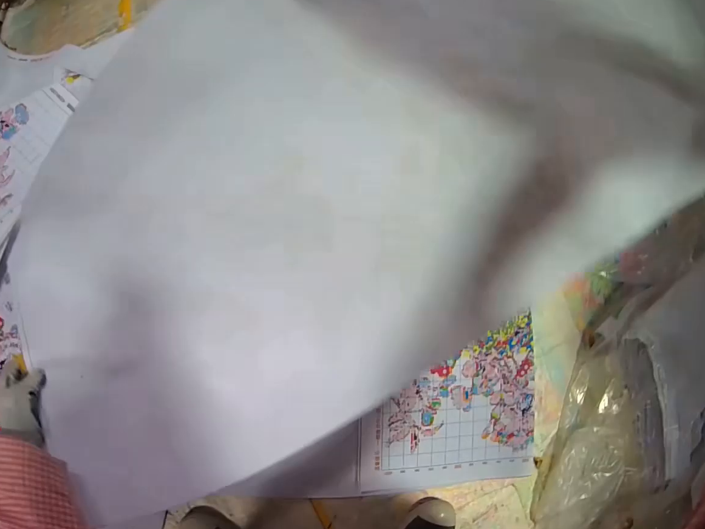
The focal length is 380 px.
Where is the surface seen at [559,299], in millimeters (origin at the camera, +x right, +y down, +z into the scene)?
(392, 70, 630)

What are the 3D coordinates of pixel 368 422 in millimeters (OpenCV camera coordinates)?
(26, 239, 531)

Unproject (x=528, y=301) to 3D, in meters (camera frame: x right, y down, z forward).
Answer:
(0.236, 0.051, 0.461)

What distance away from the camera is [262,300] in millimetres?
416

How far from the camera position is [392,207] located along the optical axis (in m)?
0.380

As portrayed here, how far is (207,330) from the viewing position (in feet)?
1.388

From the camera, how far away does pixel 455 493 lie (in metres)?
0.516

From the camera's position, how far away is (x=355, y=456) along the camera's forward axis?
0.514 metres

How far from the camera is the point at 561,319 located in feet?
2.063

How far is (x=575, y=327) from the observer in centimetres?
62.7

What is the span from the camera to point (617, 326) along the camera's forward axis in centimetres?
56.6

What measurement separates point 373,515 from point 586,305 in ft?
1.818

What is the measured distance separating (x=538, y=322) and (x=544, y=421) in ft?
0.604

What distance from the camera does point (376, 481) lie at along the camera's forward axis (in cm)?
50.3
